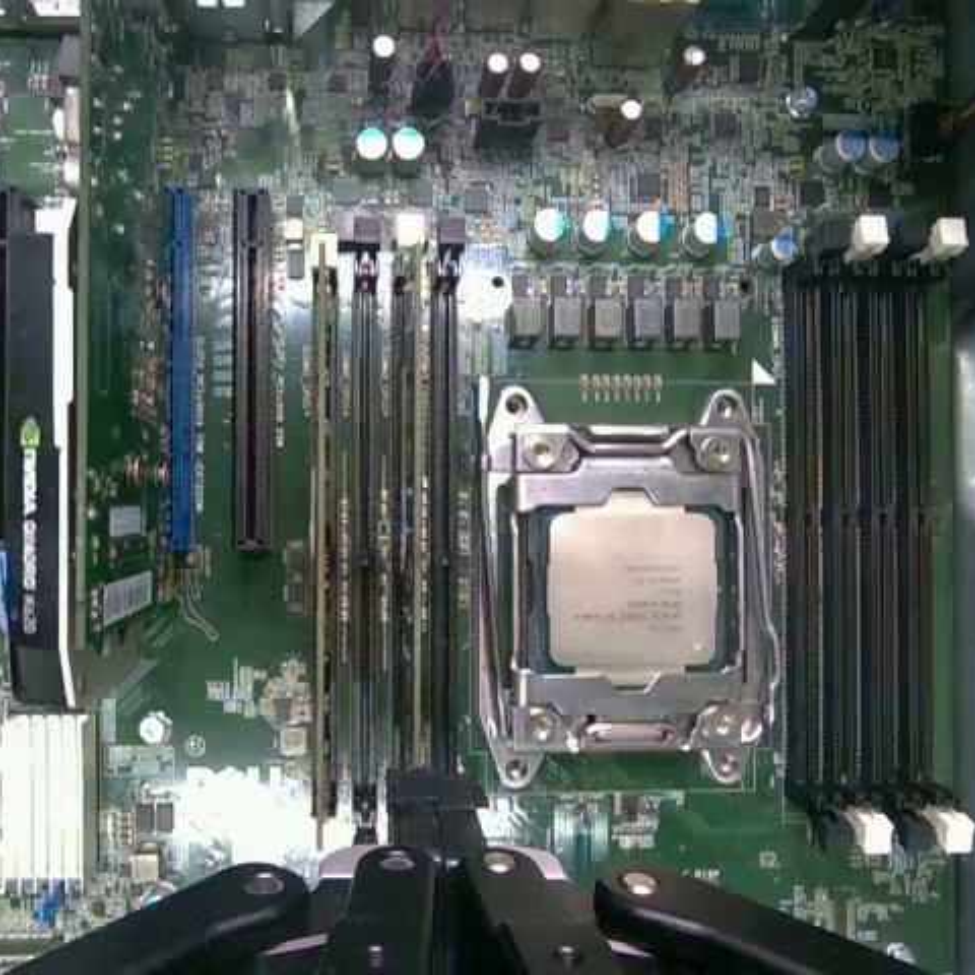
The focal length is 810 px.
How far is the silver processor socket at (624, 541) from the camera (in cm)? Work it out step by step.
Actual span ≈ 8.3 cm
Edges: (622, 424), (628, 749)
Apparent span = √((628 − 622)² + (749 − 424)²) = 325 px
Distance = focal length × actual span ÷ apparent span = 810 × 8.3 ÷ 325 = 20.7 cm
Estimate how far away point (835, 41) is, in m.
0.21
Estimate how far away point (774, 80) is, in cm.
21.4
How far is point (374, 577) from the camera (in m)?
0.21
